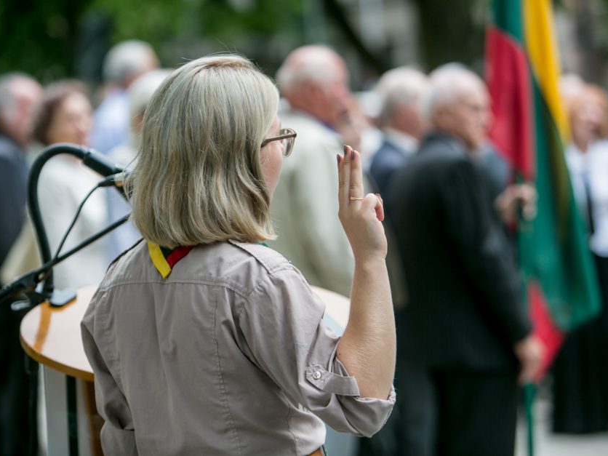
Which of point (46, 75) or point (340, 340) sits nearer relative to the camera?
point (340, 340)

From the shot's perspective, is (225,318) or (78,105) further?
(78,105)

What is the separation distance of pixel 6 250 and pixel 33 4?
65.5ft

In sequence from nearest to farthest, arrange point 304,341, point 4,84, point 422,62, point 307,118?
point 304,341
point 307,118
point 4,84
point 422,62

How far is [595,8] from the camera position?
164 ft

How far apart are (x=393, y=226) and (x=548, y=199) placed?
44.4 inches

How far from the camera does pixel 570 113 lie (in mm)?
13922

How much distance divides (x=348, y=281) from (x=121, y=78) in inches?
268

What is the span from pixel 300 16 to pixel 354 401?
29.8 m

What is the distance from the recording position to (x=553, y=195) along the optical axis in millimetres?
10187

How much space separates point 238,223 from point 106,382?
602 mm

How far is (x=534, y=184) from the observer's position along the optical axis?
10.1 m

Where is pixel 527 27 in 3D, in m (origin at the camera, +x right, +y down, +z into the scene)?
(1.21, -1.09, 10.28)

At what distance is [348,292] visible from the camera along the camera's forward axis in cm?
772

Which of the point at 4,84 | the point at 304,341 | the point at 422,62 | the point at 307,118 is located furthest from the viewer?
the point at 422,62

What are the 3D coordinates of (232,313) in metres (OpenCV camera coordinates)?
(-0.14, 0.16, 3.58)

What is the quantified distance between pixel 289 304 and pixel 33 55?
86.0 ft

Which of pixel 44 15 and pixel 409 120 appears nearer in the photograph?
pixel 409 120

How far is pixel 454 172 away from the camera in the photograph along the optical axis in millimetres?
8031

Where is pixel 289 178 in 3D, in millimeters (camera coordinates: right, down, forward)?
(-61, -203, 7789)

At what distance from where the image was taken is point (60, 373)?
4.47 meters

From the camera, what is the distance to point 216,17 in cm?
2902

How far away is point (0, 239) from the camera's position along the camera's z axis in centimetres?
973
